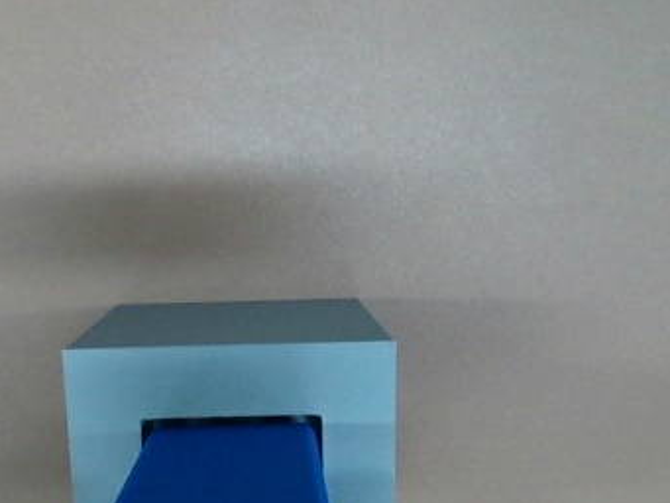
### How far would I have to move to get from the spot at pixel (140,315) to the spot at pixel (301,340) in a straight line, in cm?
around 7 cm

### I'd like to know which is nearer the camera: the spot at pixel (378,2) or the spot at pixel (301,340).
the spot at pixel (301,340)

### which is deeper the spot at pixel (635,185) or the spot at pixel (140,315)
the spot at pixel (635,185)

### I need to know if the spot at pixel (588,224) is closer than 53 cm to the camera.
yep

### What's the camera depth reading for the spot at pixel (55,500), in cm?
around 28 cm

